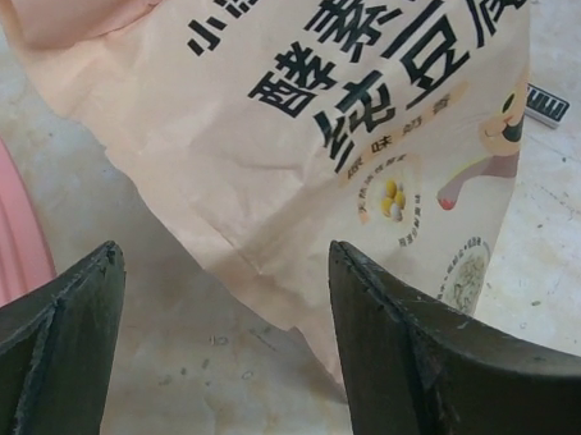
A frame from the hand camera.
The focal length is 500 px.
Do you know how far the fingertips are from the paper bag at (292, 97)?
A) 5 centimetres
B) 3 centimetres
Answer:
A)
